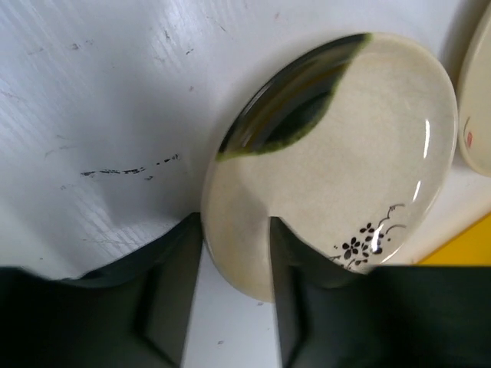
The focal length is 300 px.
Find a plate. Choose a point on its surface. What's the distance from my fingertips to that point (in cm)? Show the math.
Where the fingertips would meet: at (233, 220), depth ≈ 14.9 cm
Plate: at (340, 149), depth ≈ 15.3 cm
Forward = object depth − fingertip depth = 15.3 − 14.9 = 0.4 cm
Right of the fingertips ≈ 5.4 cm
Down from the fingertips ≈ -3.6 cm
Distance = √(forward² + right² + down²) = √(0.4² + 5.4² + (-3.6)²) = 6.5 cm
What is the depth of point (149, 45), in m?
0.108
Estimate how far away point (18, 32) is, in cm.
9.4
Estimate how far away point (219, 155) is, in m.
0.136
